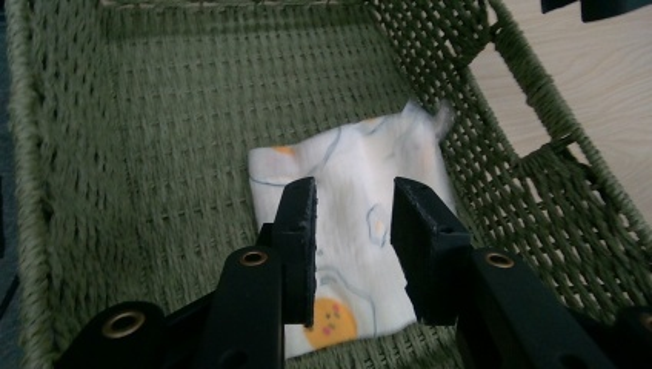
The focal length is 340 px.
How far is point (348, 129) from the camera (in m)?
0.247
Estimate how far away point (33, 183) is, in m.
0.110
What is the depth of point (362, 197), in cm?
24.6
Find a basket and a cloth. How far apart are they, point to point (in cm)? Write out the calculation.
Basket: at (163, 85), depth ≈ 26.6 cm
Cloth: at (379, 149), depth ≈ 25.7 cm
Gap in the image plane ≈ 17.9 cm
Depth gap = 26.6 - 25.7 = 0.9 cm
Total distance = sqrt(gap in the image plane^2 + depth gap^2) = sqrt(17.9^2 + 0.9^2) = 17.9 cm
